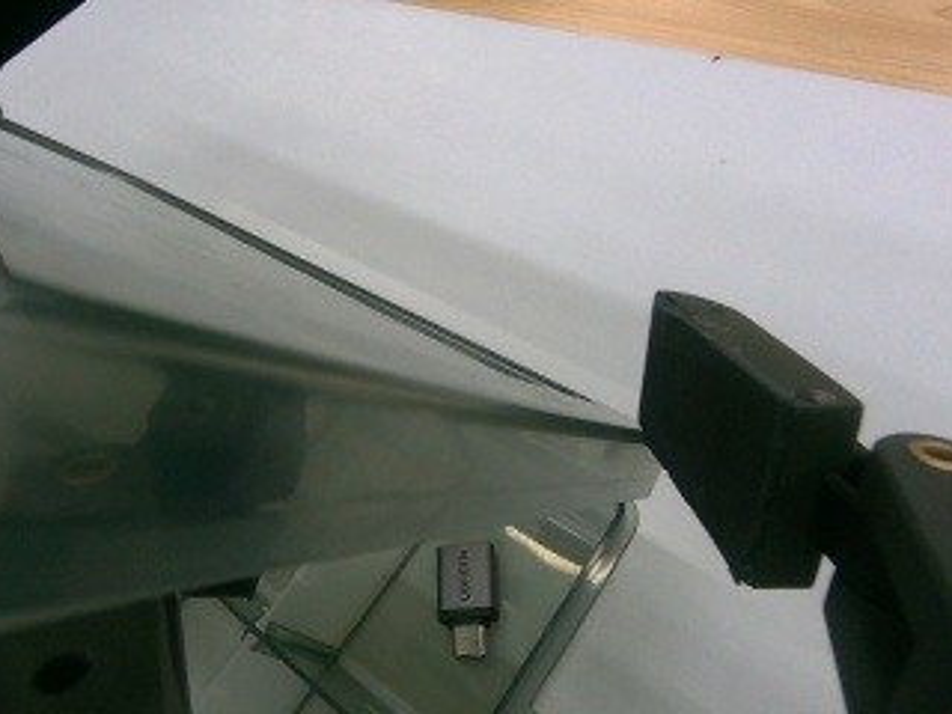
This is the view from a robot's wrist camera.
Longest side of the grey USB adapter at pixel <465, 560> — how long? Use cm.
Answer:
2.5
Estimate depth: the grey USB adapter at pixel <465, 560>. Use cm.
Answer:
16.1
Find the true width of the grey USB adapter at pixel <465, 560>. Use cm.
Answer:
1.4
